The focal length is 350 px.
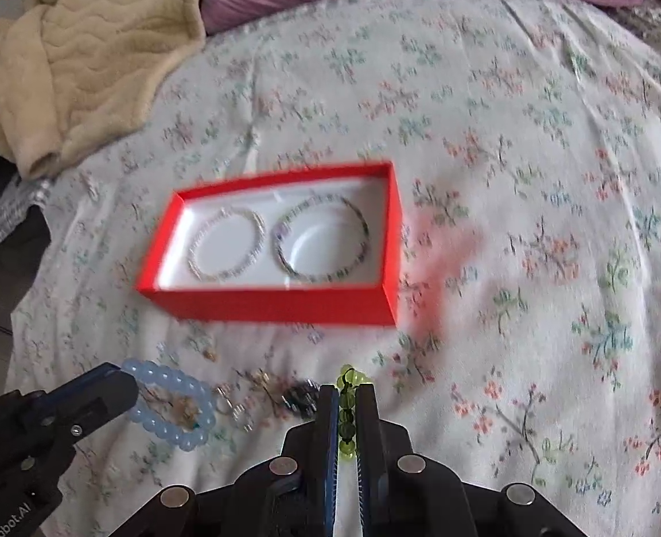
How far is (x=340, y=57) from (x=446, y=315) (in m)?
0.303

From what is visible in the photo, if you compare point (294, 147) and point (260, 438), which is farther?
point (294, 147)

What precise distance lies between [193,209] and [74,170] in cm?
46.0

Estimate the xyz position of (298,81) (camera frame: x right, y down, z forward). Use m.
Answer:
(-0.038, -0.211, 0.356)

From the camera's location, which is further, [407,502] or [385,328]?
[385,328]

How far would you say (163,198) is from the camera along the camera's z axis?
1.171 feet

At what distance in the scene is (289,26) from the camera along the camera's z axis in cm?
40.8

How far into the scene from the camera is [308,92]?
34.9 cm

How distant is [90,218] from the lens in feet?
1.492

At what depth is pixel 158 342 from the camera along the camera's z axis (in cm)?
27.0

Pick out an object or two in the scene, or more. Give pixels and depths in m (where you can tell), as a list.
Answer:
- pale blue bead bracelet (170, 407)
- bed (560, 206): 0.220 m

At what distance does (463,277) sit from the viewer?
21.9 cm

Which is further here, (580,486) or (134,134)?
(134,134)

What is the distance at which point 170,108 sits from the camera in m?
0.424

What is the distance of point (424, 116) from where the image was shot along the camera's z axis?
297mm

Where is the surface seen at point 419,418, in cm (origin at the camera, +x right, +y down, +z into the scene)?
(5.1, 8.5, 18.4)

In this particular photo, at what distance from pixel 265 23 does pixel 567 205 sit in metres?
0.491

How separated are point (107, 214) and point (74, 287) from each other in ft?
0.377
